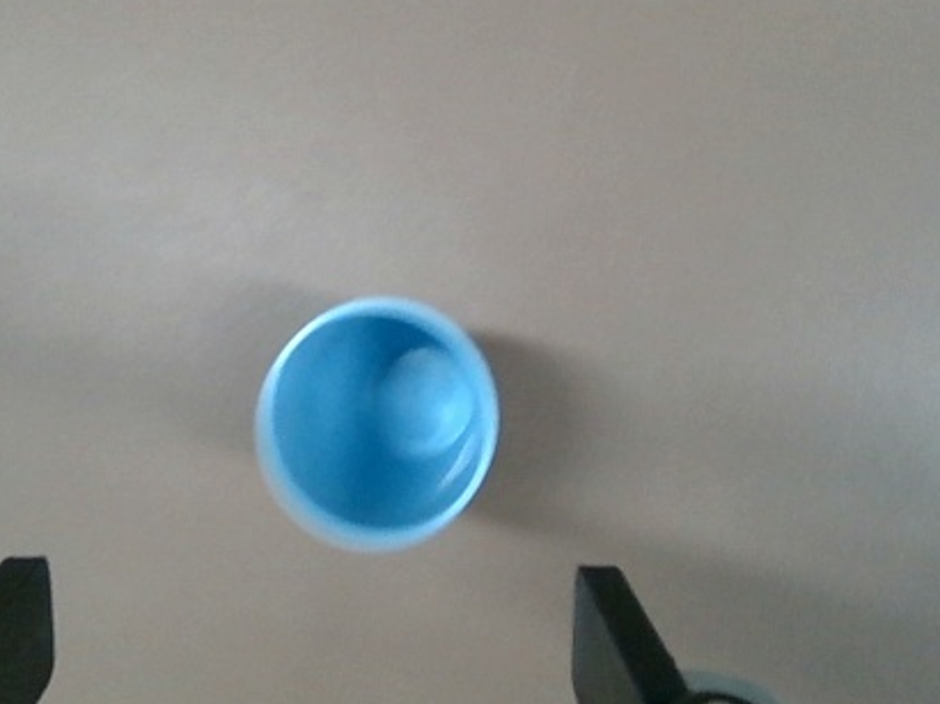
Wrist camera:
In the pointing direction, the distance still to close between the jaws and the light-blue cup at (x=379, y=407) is 0.23 meters.
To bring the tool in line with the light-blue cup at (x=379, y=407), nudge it right.
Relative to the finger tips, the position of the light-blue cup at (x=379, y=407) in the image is higher.
